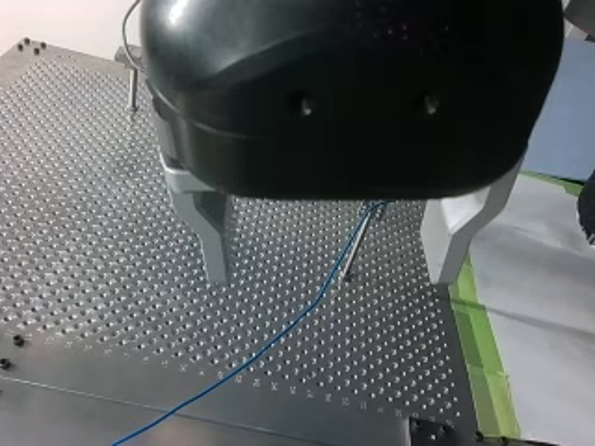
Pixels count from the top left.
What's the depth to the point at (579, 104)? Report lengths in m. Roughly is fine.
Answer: 1.33 m
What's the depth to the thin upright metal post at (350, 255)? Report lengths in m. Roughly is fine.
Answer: 0.76 m
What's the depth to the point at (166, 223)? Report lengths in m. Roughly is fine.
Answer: 0.77 m
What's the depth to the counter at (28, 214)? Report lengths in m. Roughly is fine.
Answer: 0.72 m
